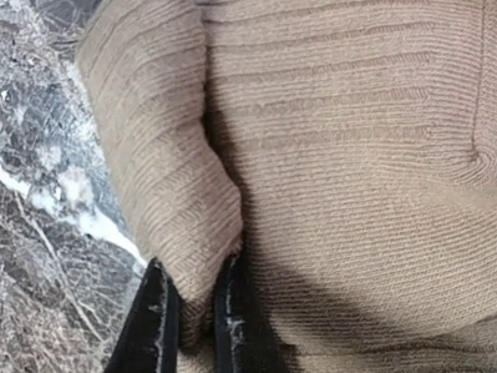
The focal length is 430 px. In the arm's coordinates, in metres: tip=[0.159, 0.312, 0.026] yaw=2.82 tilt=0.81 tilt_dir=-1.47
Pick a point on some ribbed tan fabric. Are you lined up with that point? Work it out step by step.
Ribbed tan fabric: pixel (396, 102)
Going straight down, the gripper lands at: (195, 282)
Offset right in the image ≈ 0.039 m
Offset up in the image ≈ 0.034 m
Image right, in the arm's axes = (cos(yaw), sin(yaw)) = (cos(2.82), sin(2.82)) = (-0.949, 0.316)
Image up, in the arm's axes = (-sin(yaw), cos(yaw)) = (-0.316, -0.949)
Move = offset right * image right + offset up * image up = 0.039 * (-0.949, 0.316) + 0.034 * (-0.316, -0.949) = (-0.048, -0.020) m
New position = tip + move = (0.159, 0.312) + (-0.048, -0.020) = (0.111, 0.292) m
Distance to move = sqrt((-0.048)^2 + (-0.020)^2) = 0.052 m
Lined up (within 0.02 m)? 0.052 >= 0.02, so no
